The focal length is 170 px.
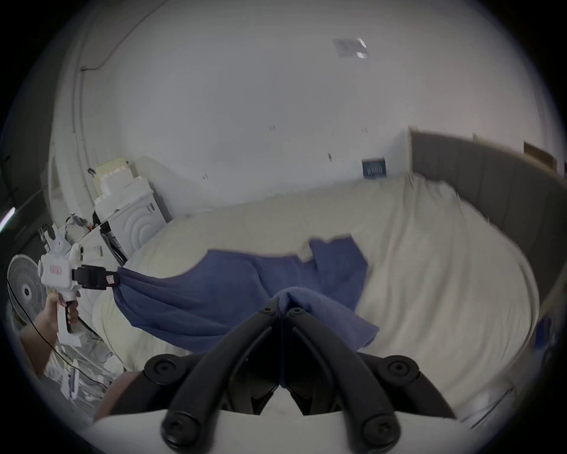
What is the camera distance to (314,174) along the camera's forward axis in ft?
3.72

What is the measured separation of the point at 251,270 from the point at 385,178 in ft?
3.30

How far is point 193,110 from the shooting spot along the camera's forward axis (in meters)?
0.97

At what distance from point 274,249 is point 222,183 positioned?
931 mm

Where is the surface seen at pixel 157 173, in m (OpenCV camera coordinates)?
(-1.241, -0.523, 1.289)

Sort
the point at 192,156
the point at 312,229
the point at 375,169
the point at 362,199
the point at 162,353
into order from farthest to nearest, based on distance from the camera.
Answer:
the point at 192,156
the point at 375,169
the point at 362,199
the point at 312,229
the point at 162,353

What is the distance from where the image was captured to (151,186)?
4.492 feet

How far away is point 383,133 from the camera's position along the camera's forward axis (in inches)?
35.46

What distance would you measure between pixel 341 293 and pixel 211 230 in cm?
74.0

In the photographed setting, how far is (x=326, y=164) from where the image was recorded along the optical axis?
108.8 cm

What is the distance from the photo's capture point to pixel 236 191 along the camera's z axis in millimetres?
1282

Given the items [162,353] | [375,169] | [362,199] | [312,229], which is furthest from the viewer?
[375,169]

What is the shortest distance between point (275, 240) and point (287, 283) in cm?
23.4

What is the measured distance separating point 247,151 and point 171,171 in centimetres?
78.2

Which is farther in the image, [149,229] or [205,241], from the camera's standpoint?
[149,229]

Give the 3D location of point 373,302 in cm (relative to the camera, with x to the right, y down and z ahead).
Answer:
(19.7, 16.5, 31.2)

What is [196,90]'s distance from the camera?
2.897 ft

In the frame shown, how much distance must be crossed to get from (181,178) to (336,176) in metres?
1.31

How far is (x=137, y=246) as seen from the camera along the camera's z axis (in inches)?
40.86

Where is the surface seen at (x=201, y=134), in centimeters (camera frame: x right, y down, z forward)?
(-64.0, -72.4, 107.3)

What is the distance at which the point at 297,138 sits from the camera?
1024mm

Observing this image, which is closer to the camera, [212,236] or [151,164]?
[212,236]
